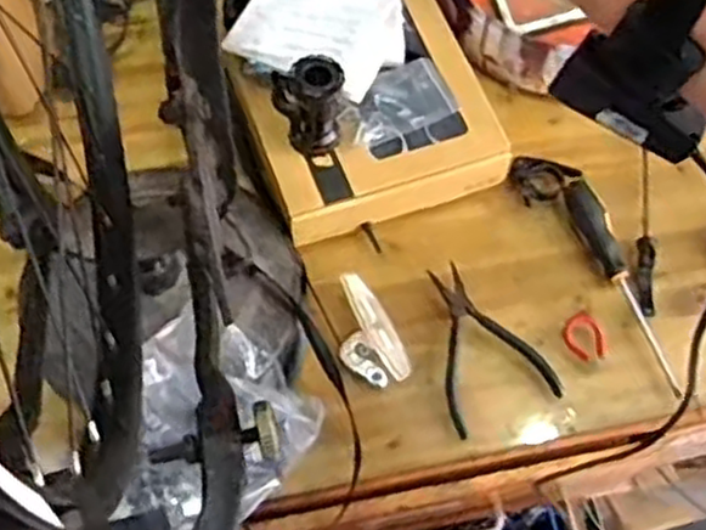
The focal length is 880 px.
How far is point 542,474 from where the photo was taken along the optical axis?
30.83 inches

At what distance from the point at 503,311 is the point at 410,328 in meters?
0.09

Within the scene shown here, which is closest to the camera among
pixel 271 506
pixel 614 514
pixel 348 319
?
pixel 271 506

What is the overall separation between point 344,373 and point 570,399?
20.5 cm

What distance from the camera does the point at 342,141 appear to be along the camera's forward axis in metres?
0.83

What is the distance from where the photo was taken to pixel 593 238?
849mm

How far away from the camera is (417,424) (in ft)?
2.53

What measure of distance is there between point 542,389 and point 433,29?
1.235 feet

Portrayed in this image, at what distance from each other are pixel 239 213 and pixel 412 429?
25.4cm

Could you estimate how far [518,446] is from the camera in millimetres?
775

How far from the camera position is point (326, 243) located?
2.741 ft

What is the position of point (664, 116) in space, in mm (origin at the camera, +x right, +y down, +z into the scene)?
(138, -66, 388)

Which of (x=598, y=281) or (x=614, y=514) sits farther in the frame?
(x=614, y=514)

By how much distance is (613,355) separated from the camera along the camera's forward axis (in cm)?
81.1

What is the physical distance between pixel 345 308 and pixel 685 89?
1.633ft

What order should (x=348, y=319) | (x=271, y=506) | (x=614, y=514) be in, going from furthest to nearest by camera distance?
(x=614, y=514) → (x=348, y=319) → (x=271, y=506)

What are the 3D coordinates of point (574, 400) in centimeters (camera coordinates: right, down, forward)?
(20.0, 12.2, 79.0)

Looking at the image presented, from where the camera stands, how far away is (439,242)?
84.8 cm

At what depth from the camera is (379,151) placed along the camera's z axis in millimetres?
837

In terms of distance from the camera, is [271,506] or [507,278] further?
[507,278]

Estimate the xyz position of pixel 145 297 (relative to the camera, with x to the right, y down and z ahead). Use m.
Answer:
(-0.174, 0.027, 0.738)

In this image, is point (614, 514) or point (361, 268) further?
point (614, 514)

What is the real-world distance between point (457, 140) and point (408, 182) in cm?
6.4
